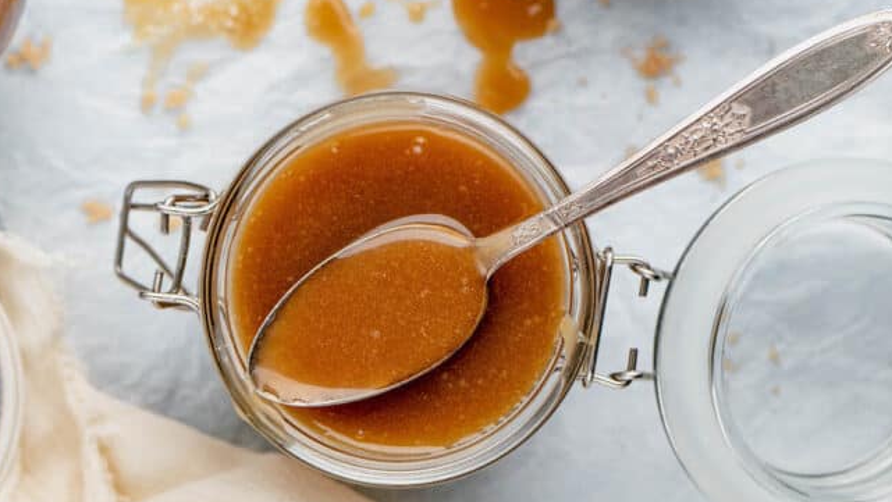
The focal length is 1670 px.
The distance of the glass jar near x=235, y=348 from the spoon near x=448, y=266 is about two inches.
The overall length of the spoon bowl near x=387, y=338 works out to two inches.
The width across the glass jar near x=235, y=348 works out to three inches.
